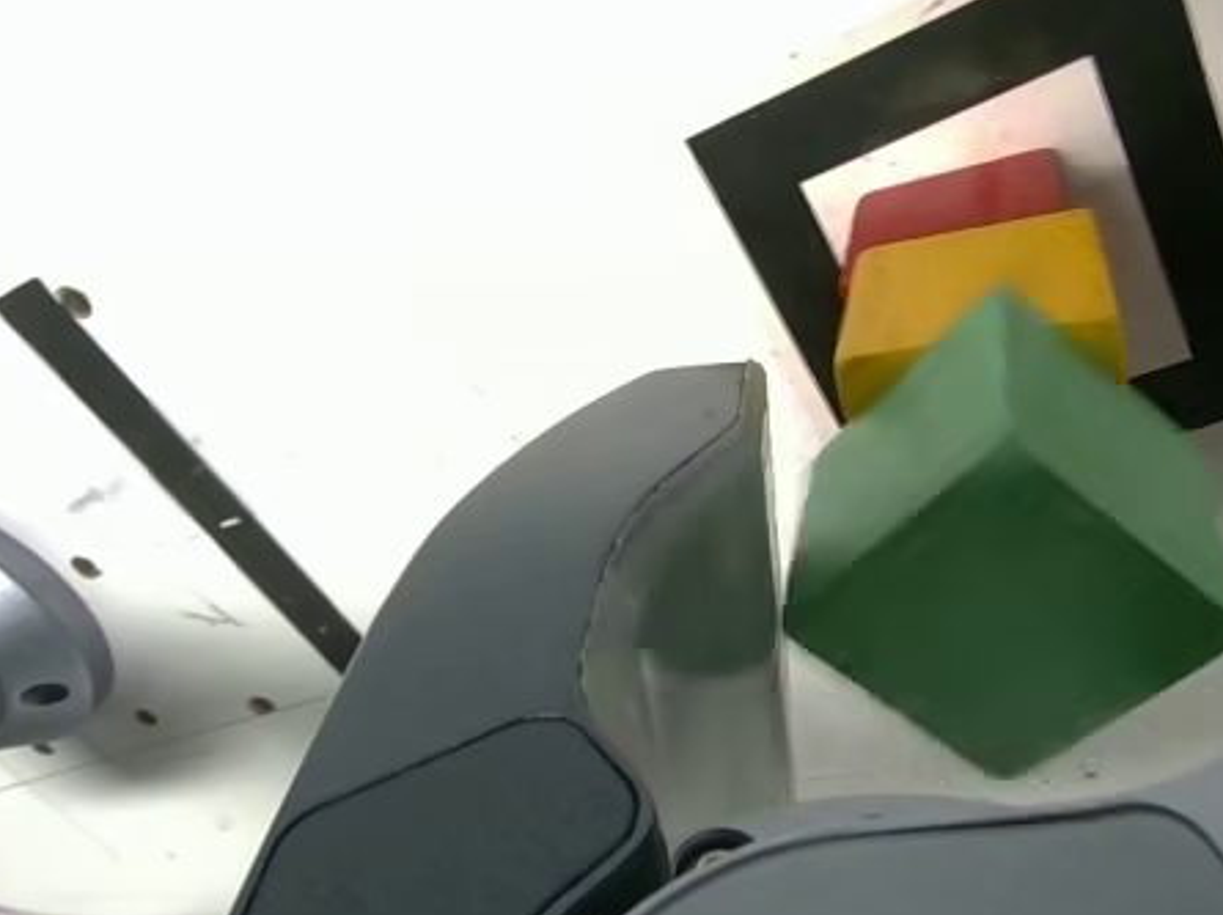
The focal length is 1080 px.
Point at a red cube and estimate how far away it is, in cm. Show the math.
Location: (957, 201)
Opposite edges: (848, 239), (1063, 169)
Span in pixels = √((1063 - 848)² + (239 - 169)²) = 226 px
Physical span ≈ 4.3 cm
Distance from the camera = focal length × physical span / span in pixels = 1080 × 4.3 / 226 = 20.5 cm
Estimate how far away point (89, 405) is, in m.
0.293
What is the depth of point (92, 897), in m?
0.456
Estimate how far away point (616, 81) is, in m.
0.218
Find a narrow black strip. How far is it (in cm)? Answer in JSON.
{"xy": [160, 457], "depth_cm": 29.9}
